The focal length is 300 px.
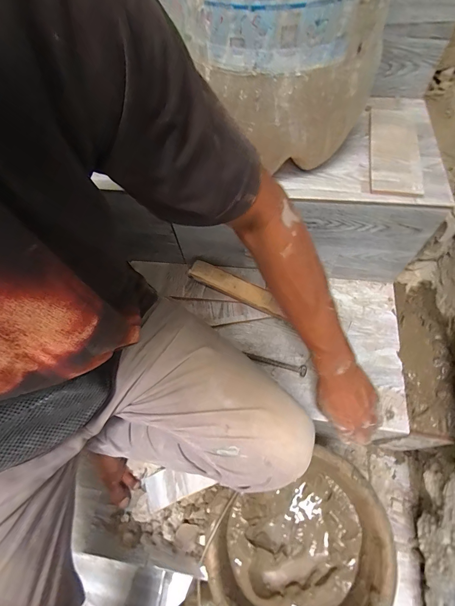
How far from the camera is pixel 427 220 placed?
0.412m

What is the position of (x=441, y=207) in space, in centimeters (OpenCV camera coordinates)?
(28.0, -12.5, 39.2)

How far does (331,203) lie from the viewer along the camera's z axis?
413 mm

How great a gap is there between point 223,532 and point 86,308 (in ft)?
1.330

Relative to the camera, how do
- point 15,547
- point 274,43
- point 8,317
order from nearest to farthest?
point 8,317
point 274,43
point 15,547

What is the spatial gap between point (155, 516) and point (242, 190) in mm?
604

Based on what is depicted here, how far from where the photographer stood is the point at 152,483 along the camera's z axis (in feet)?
1.881

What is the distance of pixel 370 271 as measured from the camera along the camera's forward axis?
54.1 cm

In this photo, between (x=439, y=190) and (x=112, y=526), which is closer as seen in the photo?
(x=439, y=190)

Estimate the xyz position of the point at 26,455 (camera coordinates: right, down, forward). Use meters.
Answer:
(-0.234, 0.178, 0.348)

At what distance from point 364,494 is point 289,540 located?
0.151m

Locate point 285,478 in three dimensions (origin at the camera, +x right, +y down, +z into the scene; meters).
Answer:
(0.070, 0.209, 0.356)

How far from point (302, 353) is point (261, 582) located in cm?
35.5

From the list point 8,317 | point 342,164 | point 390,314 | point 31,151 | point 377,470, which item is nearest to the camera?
point 31,151

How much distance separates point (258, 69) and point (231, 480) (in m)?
0.461

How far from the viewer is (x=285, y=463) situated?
351 mm

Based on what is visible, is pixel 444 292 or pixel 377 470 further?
pixel 377 470

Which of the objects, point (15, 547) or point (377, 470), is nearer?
point (15, 547)

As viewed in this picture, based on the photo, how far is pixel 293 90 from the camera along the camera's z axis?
31.1cm

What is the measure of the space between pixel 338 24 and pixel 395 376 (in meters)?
0.462

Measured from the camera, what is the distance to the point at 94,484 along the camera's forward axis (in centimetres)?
61.4

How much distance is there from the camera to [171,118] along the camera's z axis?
0.200m

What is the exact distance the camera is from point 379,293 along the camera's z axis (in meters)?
0.555
